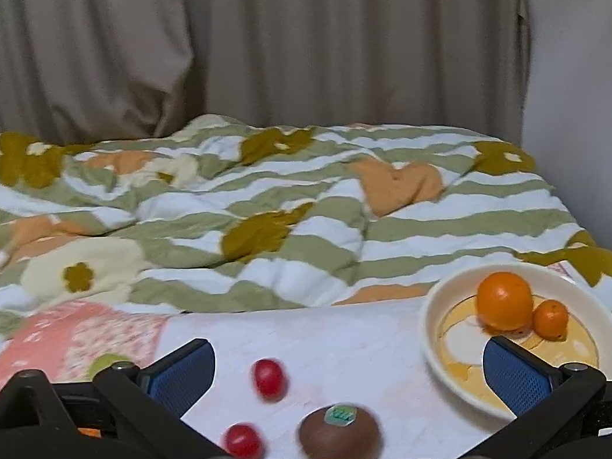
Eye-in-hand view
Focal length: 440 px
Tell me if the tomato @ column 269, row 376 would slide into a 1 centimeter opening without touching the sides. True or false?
False.
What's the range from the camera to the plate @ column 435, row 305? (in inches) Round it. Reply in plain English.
The plate @ column 435, row 305 appears at a camera distance of 16 inches.
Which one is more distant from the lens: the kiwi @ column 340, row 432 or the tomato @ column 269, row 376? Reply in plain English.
Measured from the camera, the farther of the kiwi @ column 340, row 432 and the tomato @ column 269, row 376 is the tomato.
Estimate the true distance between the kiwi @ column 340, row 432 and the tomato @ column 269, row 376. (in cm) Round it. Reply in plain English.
The kiwi @ column 340, row 432 and the tomato @ column 269, row 376 sit about 9 centimeters from each other.
